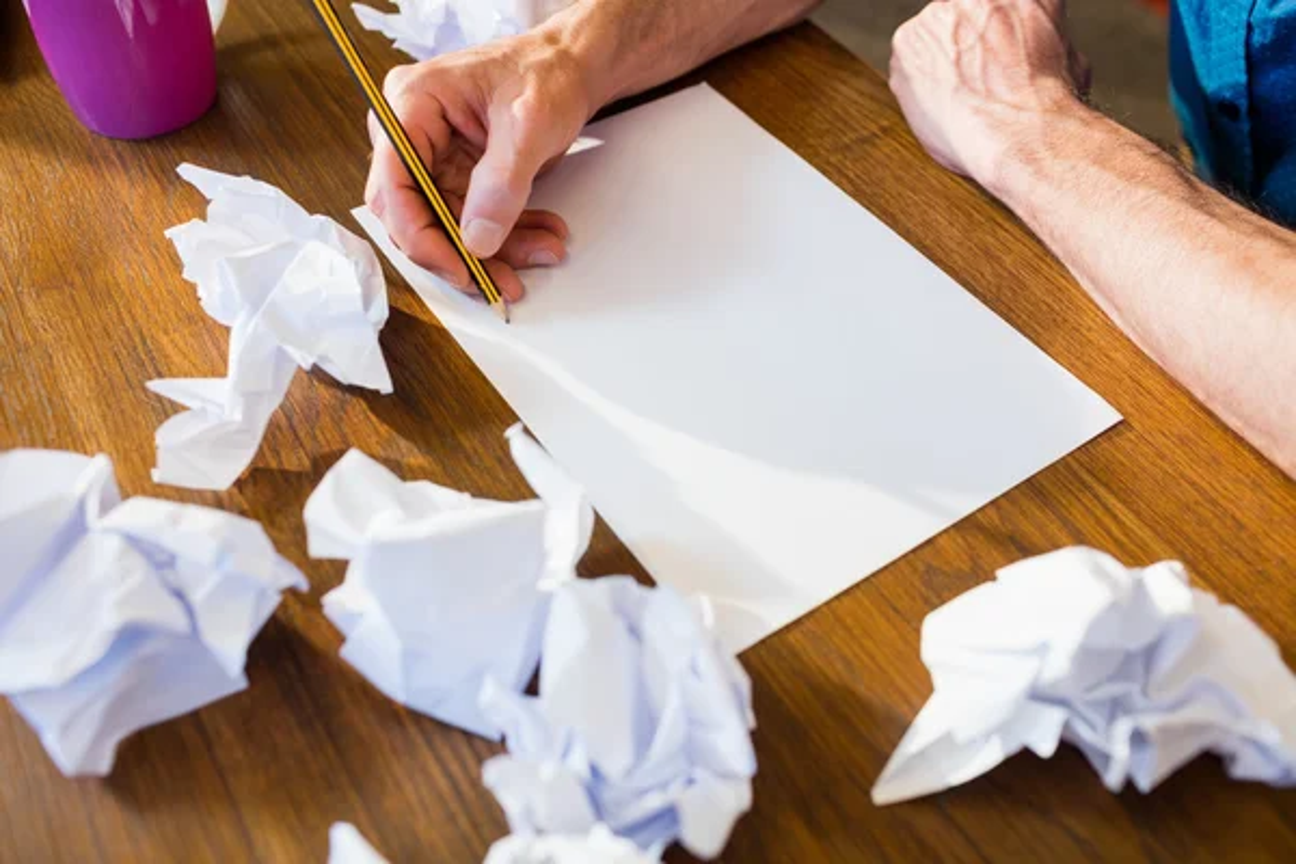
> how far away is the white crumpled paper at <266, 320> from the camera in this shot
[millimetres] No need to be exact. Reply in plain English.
The depth at the white crumpled paper at <266, 320> is 675 mm.
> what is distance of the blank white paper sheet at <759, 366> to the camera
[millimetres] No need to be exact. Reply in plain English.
The camera sees the blank white paper sheet at <759, 366> at a depth of 696 mm.
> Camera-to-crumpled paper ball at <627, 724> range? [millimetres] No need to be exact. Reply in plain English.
Looking through the camera, the crumpled paper ball at <627, 724> is about 574 mm away.
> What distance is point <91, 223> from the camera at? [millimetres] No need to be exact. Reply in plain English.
The distance between the lens and point <91, 223> is 737 mm.
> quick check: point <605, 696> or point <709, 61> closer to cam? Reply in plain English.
Of point <605, 696> and point <709, 61>, the lower depth value goes to point <605, 696>.
